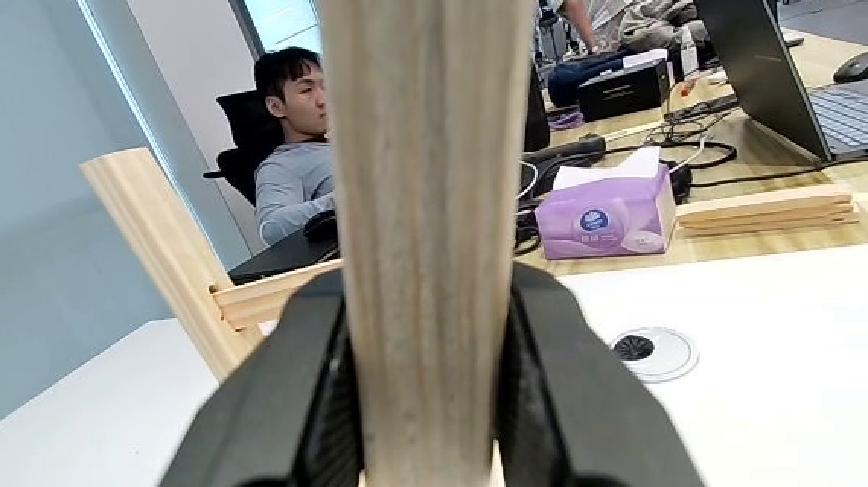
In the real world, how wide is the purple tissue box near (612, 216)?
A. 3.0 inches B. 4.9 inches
A
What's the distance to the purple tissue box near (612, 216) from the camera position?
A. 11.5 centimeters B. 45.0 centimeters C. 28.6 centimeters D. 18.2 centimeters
B
